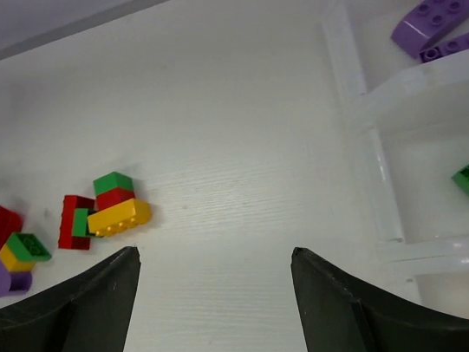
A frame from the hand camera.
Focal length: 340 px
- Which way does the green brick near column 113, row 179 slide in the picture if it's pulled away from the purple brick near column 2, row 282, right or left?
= right
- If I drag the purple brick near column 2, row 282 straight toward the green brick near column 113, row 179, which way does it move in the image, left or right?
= right
